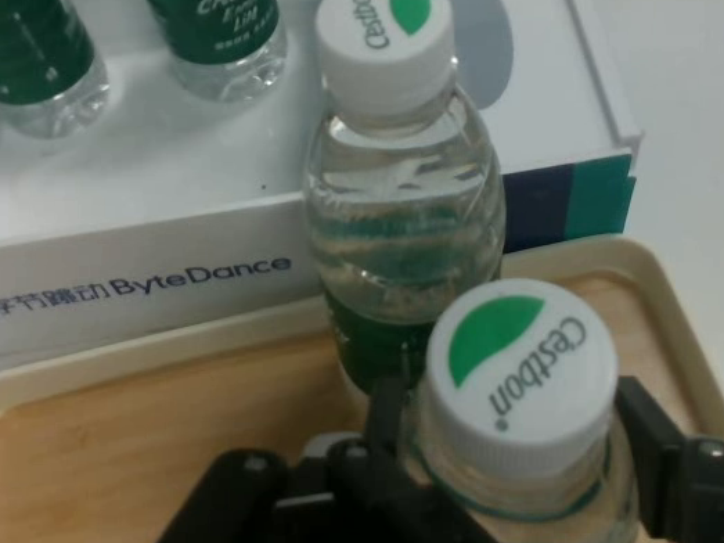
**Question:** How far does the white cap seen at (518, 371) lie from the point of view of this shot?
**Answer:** ~5.7 inches

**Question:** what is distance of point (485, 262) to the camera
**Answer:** ~9.8 inches

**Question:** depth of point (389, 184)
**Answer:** ~8.7 inches

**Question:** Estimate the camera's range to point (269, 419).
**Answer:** ~13.6 inches

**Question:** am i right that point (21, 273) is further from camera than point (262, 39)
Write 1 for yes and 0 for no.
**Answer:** 0

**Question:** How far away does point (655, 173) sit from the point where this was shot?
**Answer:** ~15.2 inches

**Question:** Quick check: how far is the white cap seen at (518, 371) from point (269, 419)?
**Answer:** ~8.5 inches

